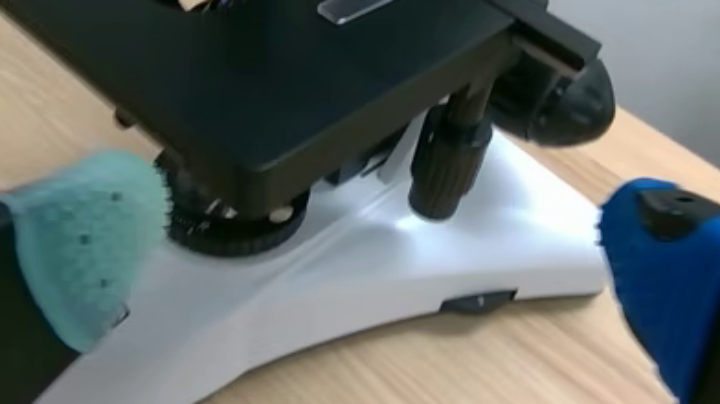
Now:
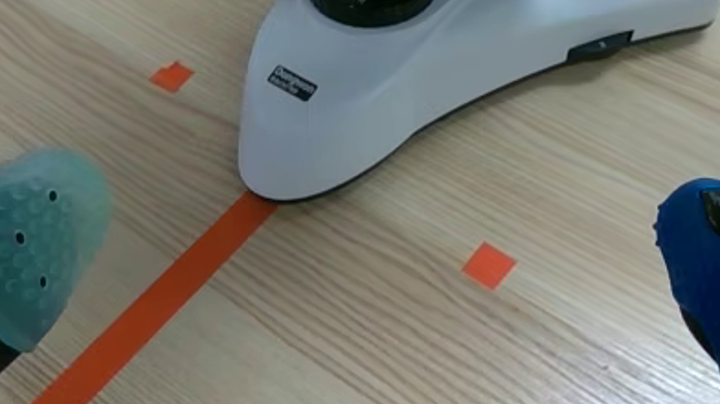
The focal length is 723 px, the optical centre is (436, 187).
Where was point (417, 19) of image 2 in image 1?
[270, 254]
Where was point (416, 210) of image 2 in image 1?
out of view
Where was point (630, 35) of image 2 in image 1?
[514, 294]
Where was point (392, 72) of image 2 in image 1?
[222, 314]
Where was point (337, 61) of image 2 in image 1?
[159, 288]
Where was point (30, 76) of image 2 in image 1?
out of view
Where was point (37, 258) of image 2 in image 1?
on the gripper
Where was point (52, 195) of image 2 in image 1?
on the gripper
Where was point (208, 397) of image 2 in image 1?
out of view
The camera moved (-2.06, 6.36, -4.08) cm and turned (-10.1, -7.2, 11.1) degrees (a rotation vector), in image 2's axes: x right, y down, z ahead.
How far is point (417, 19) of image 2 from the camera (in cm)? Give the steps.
Match in image 1: (270, 254)
Lens distortion: small
Corrected for the turn = (270, 254) rotated by (10.1, 7.2, -11.1) degrees = (367, 148)
Disparity in y = 148 - 19 = 129 px
Pixels from centre = 148 - 187 = -39 px
Depth = (focal length * move down - pixels from centre * move ahead) / disparity = (723 * 6.36 - (-39) * (-4.08)) / 129 = (4598.28 - 159.12) / 129 = 4439.16 / 129 = 34.4 cm
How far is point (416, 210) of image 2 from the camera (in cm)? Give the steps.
Match in image 1: out of view, so can't triangulate
Estimated depth: about 36.3 cm
